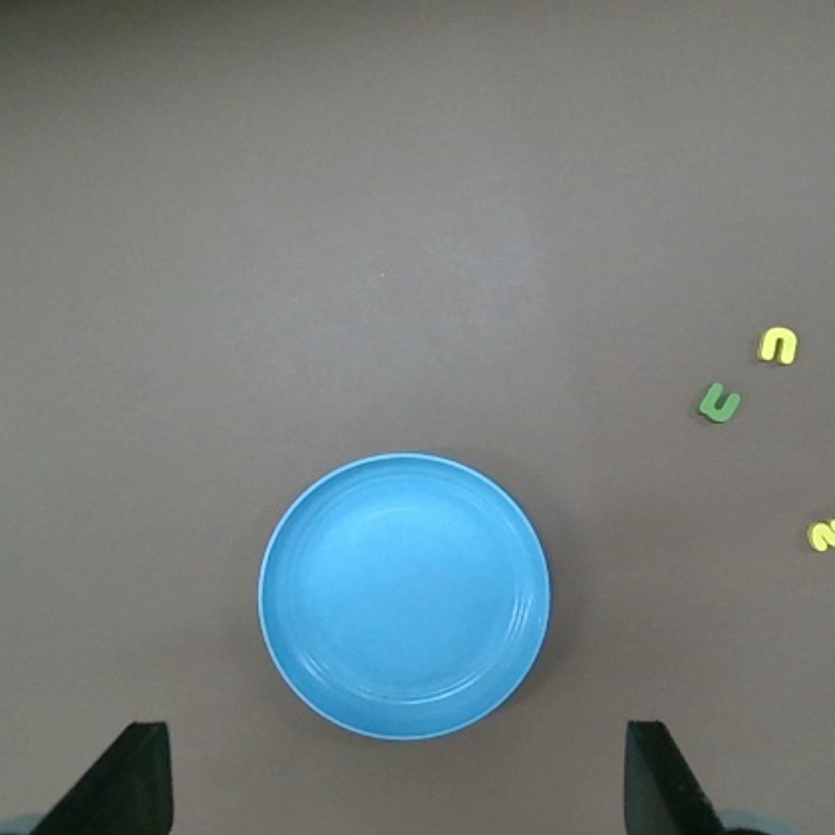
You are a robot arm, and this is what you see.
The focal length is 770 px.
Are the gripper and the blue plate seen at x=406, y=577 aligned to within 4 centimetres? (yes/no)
no
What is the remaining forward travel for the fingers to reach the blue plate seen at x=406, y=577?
It's 37.5 centimetres.
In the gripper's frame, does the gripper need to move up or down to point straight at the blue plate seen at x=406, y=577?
Move down.
